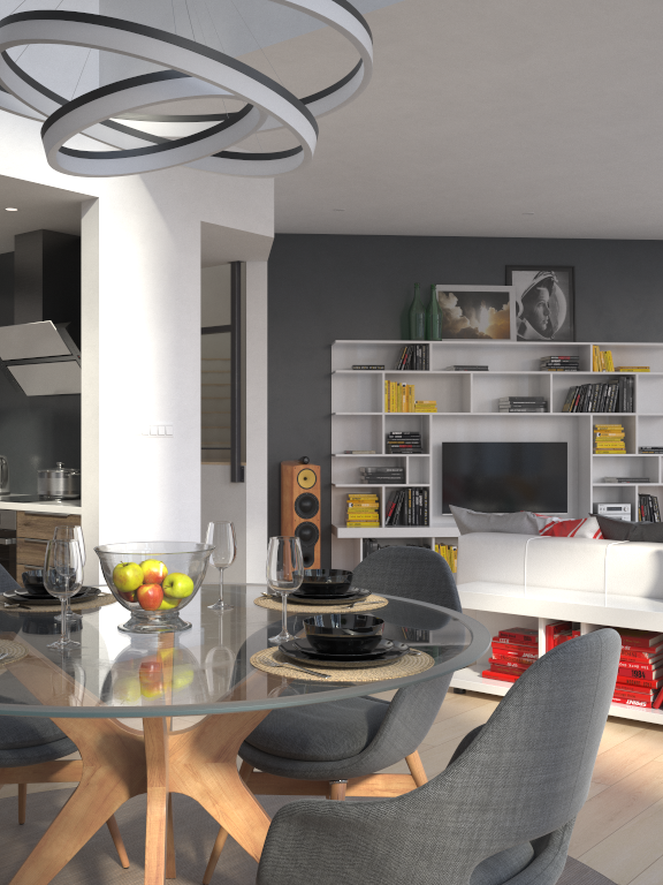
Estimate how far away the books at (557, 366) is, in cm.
884.9
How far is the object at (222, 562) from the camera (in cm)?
262.8
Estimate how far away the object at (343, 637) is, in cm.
200.2
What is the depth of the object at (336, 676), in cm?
201.1
